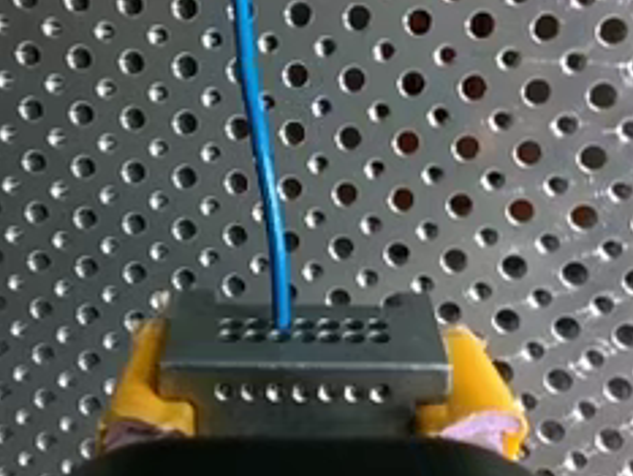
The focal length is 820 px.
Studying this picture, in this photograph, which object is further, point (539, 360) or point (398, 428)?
point (539, 360)

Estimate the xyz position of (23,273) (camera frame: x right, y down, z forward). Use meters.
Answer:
(-0.117, 0.014, 0.324)

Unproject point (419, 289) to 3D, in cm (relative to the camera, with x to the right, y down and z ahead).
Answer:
(3.7, 1.9, 29.7)

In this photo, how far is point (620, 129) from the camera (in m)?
0.267

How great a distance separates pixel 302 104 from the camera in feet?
0.930

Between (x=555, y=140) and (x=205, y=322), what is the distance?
7.15 inches

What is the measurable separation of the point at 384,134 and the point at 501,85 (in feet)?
0.136

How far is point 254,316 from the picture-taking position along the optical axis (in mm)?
126

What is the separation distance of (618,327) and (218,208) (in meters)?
0.147

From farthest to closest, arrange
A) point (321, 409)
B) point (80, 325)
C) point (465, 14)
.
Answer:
point (80, 325) → point (465, 14) → point (321, 409)

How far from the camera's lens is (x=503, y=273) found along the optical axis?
28.9cm

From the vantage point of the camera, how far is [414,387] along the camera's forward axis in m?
0.116

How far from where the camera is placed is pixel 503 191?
0.917 feet

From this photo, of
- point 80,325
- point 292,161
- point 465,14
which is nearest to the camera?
point 465,14

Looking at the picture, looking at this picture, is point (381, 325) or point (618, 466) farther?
point (618, 466)

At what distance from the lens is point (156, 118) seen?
29.5 cm

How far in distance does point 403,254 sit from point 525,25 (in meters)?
0.088

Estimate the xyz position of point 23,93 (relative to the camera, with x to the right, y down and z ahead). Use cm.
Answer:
(-10.9, -5.4, 30.2)

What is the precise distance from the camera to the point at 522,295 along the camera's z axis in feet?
0.947

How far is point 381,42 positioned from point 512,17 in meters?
0.042

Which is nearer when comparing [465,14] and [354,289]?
[465,14]

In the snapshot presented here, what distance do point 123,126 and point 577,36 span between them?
15.9 centimetres

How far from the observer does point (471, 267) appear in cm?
28.9
